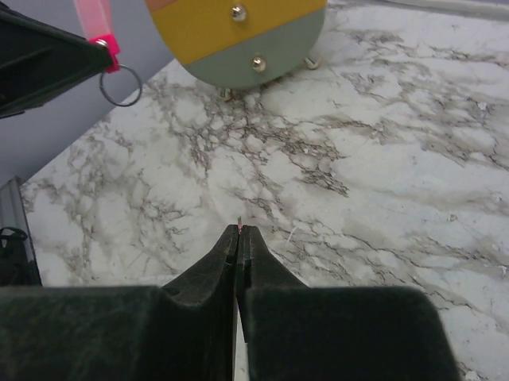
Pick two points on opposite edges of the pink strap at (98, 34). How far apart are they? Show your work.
True span ≈ 1.8 cm
Edges: (86, 37), (112, 31)
Span in pixels = √((112 − 86)² + (37 − 31)²) = 27 px
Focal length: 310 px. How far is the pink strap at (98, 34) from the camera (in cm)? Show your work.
Depth = focal length × true span / span in pixels = 310 × 1.8 / 27 = 20.7 cm
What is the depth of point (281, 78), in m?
0.516
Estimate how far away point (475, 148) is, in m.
0.328
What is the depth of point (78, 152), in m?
0.634
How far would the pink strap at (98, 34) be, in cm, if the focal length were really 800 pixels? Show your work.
Depth = focal length × true span / span in pixels = 800 × 1.8 / 27 = 53.3 cm
